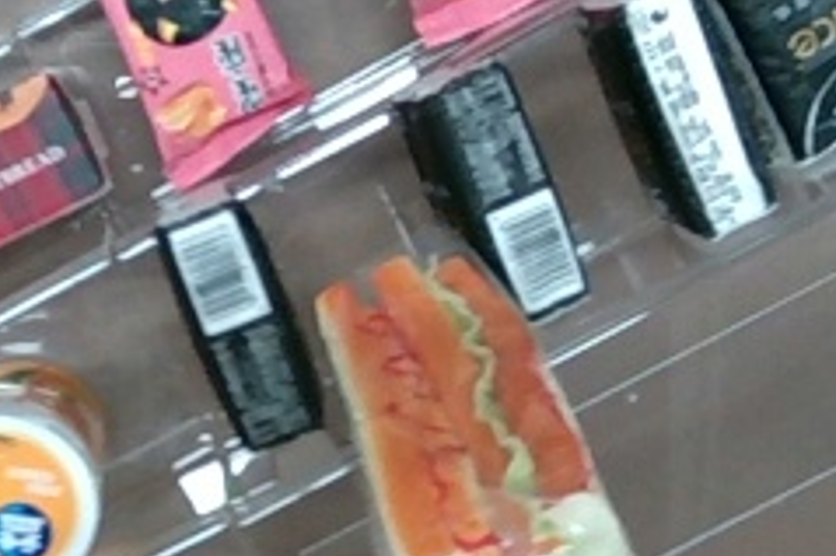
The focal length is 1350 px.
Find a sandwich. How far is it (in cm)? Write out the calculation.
Position in the image: (501, 536)
Edges: (383, 535), (585, 447)
Apparent size = sqrt((585 - 383)**2 + (535 - 447)**2) = 220 px
True size ~ 4.9 cm
Depth = focal length * true size / apparent size = 1350 * 4.9 / 220 = 30.1 cm
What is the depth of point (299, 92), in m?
0.465
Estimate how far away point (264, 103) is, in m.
0.462
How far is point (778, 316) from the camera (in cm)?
54.3
